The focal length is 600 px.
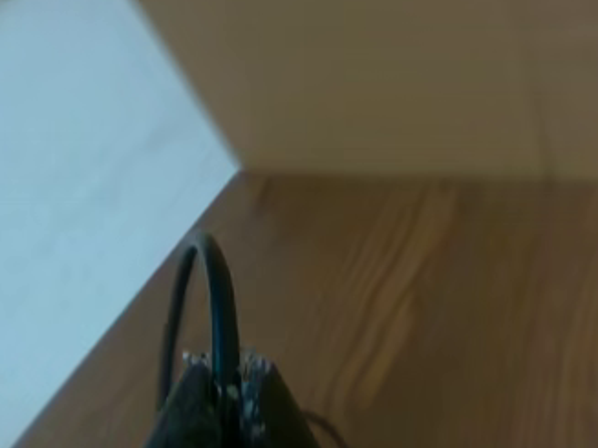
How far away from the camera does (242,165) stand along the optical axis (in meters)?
0.82

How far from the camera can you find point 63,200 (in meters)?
0.63

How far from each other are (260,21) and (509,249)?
33.1cm

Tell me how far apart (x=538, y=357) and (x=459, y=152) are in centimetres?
23.3

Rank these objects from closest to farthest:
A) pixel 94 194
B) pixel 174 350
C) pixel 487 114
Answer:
pixel 487 114 → pixel 174 350 → pixel 94 194

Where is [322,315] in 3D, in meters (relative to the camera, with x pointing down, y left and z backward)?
(0.087, -0.020, -0.576)

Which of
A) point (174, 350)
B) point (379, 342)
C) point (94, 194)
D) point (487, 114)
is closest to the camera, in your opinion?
point (379, 342)

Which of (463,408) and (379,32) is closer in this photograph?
(463,408)

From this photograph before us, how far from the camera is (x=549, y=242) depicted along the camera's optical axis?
0.54 meters

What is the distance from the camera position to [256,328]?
1.961 feet

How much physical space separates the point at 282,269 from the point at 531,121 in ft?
0.92

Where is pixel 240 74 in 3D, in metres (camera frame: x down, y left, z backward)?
(-0.176, 0.070, -0.689)

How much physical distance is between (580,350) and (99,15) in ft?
1.87

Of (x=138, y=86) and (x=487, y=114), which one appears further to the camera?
(x=138, y=86)

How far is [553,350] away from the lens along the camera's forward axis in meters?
0.46

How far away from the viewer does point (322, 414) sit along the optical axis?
494mm

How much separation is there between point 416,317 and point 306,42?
291 mm

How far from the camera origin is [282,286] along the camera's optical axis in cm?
63.0

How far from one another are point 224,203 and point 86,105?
0.768 ft

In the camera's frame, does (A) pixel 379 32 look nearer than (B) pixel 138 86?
Yes

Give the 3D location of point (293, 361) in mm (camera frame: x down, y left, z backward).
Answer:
(125, 7, -548)

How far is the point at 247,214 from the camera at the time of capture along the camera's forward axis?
0.76 m

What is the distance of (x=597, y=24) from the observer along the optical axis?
1.528 ft
